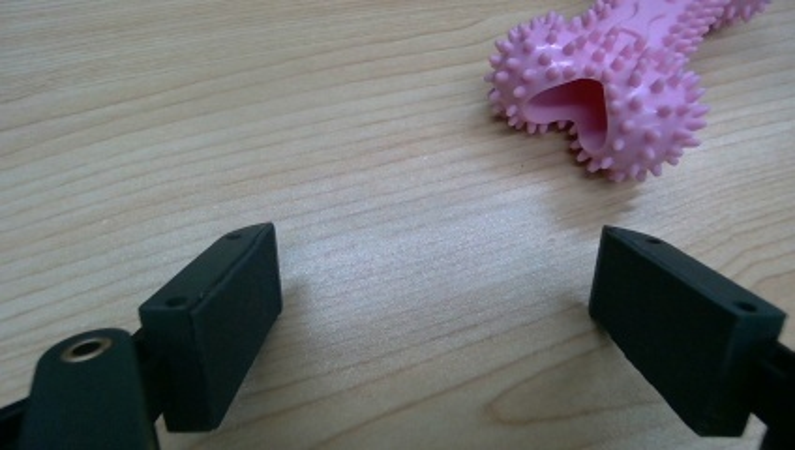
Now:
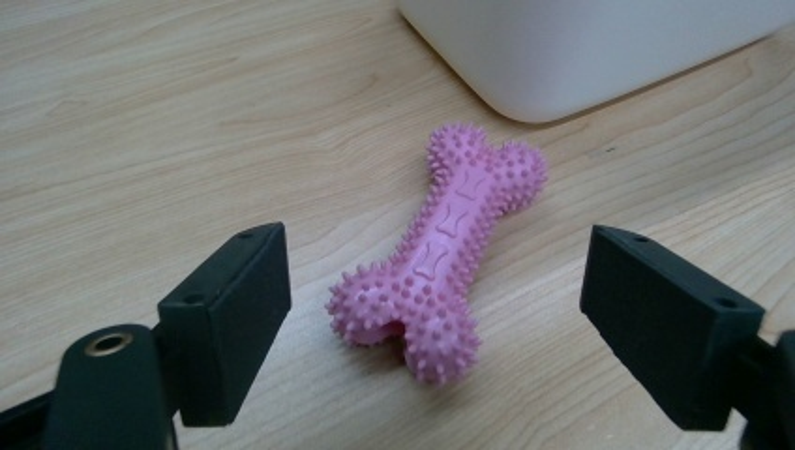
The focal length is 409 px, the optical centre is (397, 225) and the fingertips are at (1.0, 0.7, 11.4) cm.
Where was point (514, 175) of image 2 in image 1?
out of view
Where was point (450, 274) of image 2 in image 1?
[668, 37]
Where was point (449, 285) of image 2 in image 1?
[666, 47]
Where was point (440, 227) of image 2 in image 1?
out of view
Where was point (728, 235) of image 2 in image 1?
out of view
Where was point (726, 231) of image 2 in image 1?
out of view
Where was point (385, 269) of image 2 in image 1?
[576, 24]
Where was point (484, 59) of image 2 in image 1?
out of view
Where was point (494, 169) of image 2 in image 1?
out of view
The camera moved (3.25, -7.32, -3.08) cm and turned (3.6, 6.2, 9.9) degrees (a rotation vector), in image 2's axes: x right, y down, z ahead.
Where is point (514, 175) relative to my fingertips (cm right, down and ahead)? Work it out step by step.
Match in image 1: out of view, so can't triangulate
Depth: about 17.7 cm
Right of the camera = (x - centre x) * depth / focal length = (514 - 397) * 17.7 / 409 = 5.1 cm
Down from the camera = (y - centre y) * depth / focal length = (175 - 225) * 17.7 / 409 = -2.2 cm
Offset = (right, down, depth) - fingertips = (5.1, -2.2, 17.7) - (1.0, 0.7, 11.4) = (4.1, -2.9, 6.3) cm
Between the fingers? no
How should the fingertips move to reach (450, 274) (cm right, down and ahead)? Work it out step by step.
Match in image 1: (668, 37)
Lens distortion: small
Corrected for the turn = (668, 37) rotated by (-3.6, -6.2, -9.9) degrees = (572, 41)
Shift in y = 41 - 274 = -233 px
Pixels from centre = 41 - 225 = -184 px
Depth = (focal length * move down - pixels from centre * move ahead) / shift = (409 * (-7.32) - (-184) * (-3.08)) / (-233) = (-2993.88 - 566.72) / (-233) = -3560.6 / (-233) = 15.3 cm
Right of the camera = (x - centre x) * depth / focal length = (450 - 397) * 15.3 / 409 = 2.0 cm
Down from the camera = (y - centre y) * depth / focal length = (274 - 225) * 15.3 / 409 = 1.8 cm
Offset = (right, down, depth) - fingertips = (2.0, 1.8, 15.3) - (1.0, 0.7, 11.4) = (1.0, 1.1, 3.9) cm
Between the fingers? no
